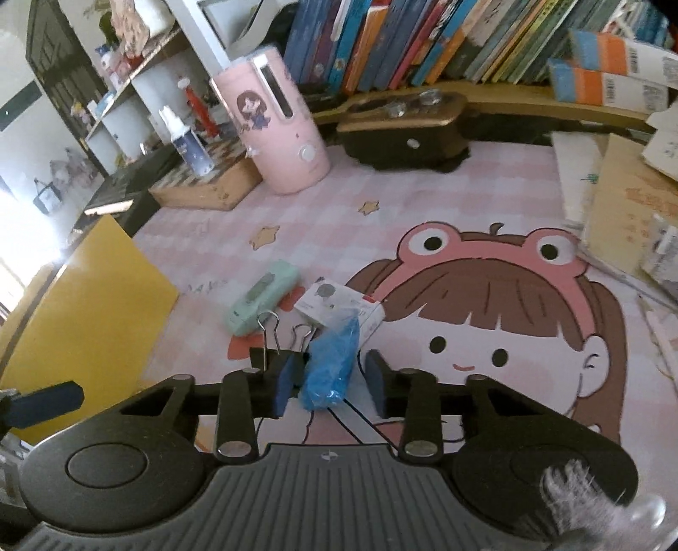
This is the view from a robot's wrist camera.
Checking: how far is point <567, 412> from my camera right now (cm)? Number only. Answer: 11.3
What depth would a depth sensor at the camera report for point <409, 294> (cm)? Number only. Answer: 20.2
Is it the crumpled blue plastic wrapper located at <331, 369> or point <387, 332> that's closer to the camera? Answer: crumpled blue plastic wrapper located at <331, 369>
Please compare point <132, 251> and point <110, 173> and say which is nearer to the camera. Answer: point <132, 251>
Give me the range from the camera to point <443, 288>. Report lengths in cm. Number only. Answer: 19.5
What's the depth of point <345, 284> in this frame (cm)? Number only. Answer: 23.1
